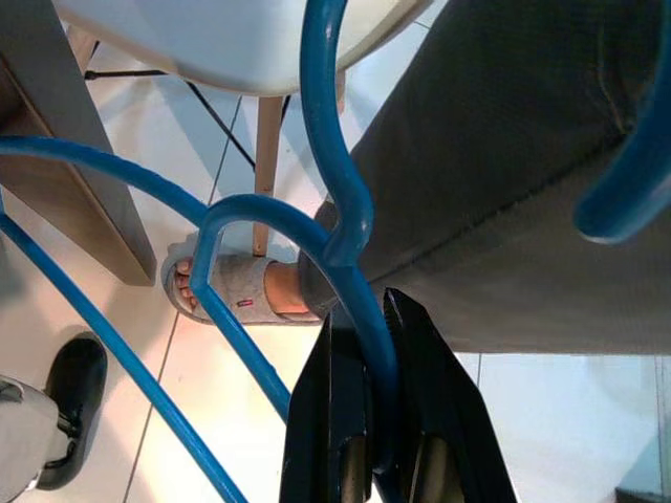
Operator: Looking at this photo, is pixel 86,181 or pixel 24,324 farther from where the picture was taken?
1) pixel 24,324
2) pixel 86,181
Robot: 1) pixel 24,324
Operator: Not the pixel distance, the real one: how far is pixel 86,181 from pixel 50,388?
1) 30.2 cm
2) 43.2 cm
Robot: 2) 43.2 cm
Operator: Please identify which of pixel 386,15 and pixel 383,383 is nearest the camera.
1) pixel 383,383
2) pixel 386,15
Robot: 1) pixel 383,383
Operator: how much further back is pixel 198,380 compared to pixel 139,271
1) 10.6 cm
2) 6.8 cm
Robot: 1) 10.6 cm
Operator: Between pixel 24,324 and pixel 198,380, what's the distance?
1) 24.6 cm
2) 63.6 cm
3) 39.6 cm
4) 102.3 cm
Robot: 1) 24.6 cm
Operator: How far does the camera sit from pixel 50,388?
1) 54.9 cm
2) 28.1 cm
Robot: 1) 54.9 cm
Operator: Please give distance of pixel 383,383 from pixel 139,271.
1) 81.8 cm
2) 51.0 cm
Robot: 2) 51.0 cm
